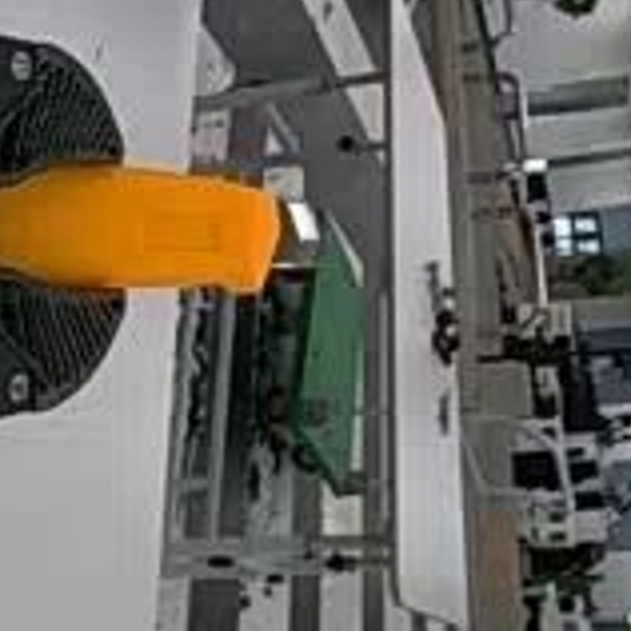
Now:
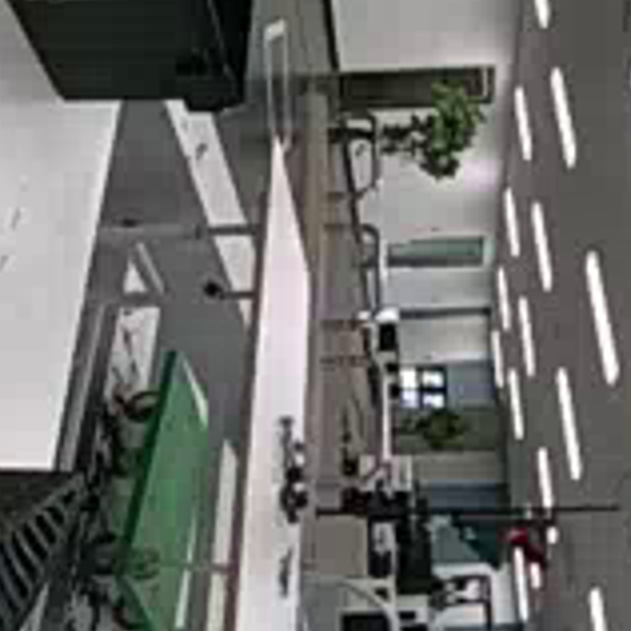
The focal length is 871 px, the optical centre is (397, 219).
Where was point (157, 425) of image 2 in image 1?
[313, 283]
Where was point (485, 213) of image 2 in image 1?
[629, 51]
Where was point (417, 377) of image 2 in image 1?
[570, 225]
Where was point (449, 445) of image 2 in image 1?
[607, 289]
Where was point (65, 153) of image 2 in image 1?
out of view
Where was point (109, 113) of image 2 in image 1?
out of view
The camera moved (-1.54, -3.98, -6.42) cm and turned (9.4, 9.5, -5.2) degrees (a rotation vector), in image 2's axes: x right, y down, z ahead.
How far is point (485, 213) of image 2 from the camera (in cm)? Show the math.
Same point in image 1: (629, 51)
Lens distortion: small
With the camera's turn undone = (629, 51) rotated by (-9.4, -9.5, 5.2) degrees = (484, 213)
Shift in x = 484 - 485 = -1 px, too small to triangulate
Depth ≈ 961.1 cm
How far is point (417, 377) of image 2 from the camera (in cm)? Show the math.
Same point in image 1: (570, 225)
Lens distortion: small
With the camera's turn undone = (570, 225) rotated by (-9.4, -9.5, 5.2) degrees = (417, 377)
Shift in x = 417 - 417 = 0 px, too small to triangulate
Depth ≈ 986.9 cm
